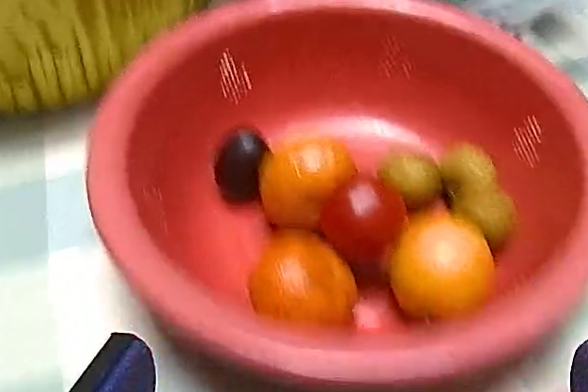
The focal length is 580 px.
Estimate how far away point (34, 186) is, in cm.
24.7
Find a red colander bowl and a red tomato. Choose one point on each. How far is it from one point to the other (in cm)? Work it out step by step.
Red colander bowl: pixel (376, 71), depth ≈ 28.6 cm
Red tomato: pixel (365, 211), depth ≈ 20.4 cm
Gap across the image ≈ 6.6 cm
Depth gap = 28.6 − 20.4 = 8.2 cm
Straight-line distance = √(gap across the image² + depth gap²) = √(6.6² + 8.2²) = 10.5 cm
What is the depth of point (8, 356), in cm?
18.8
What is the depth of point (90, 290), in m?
0.214
